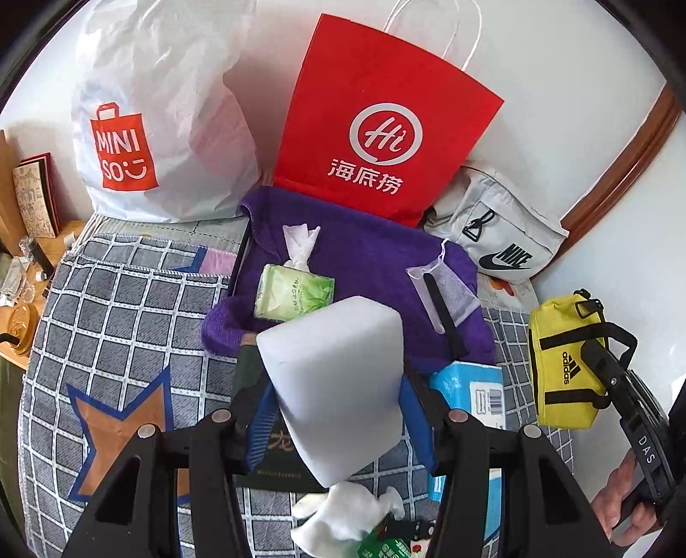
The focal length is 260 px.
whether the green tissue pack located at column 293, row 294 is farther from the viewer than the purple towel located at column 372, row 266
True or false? false
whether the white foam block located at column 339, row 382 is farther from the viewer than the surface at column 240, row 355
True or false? false
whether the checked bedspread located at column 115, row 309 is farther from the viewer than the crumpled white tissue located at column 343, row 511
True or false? true
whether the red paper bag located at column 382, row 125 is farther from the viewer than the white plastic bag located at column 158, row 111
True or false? true
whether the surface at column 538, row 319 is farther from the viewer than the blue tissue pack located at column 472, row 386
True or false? false
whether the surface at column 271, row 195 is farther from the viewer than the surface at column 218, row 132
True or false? true
